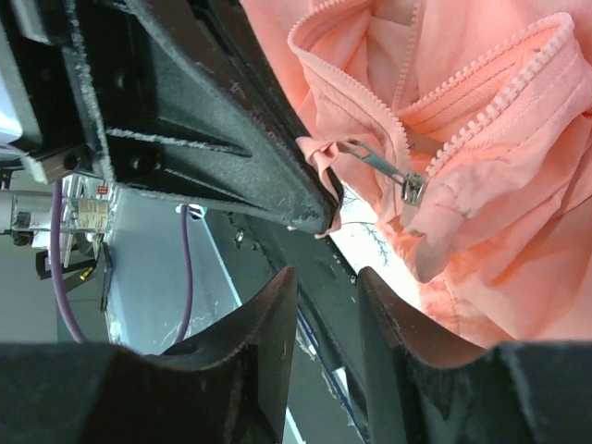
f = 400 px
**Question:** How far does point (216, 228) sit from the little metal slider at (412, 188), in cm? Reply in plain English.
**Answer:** Point (216, 228) lies at a distance from the little metal slider at (412, 188) of about 30.8 centimetres.

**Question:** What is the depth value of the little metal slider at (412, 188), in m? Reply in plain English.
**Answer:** The estimated depth of the little metal slider at (412, 188) from the camera is 0.133 metres.

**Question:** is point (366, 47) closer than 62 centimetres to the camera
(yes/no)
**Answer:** Yes.

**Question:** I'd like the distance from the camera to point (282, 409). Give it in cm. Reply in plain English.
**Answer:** The depth of point (282, 409) is 10.3 centimetres.

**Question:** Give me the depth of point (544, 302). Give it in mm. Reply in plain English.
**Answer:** The z-distance from the camera to point (544, 302) is 140 millimetres.

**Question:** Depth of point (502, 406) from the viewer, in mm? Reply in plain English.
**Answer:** Point (502, 406) is at a depth of 30 millimetres.

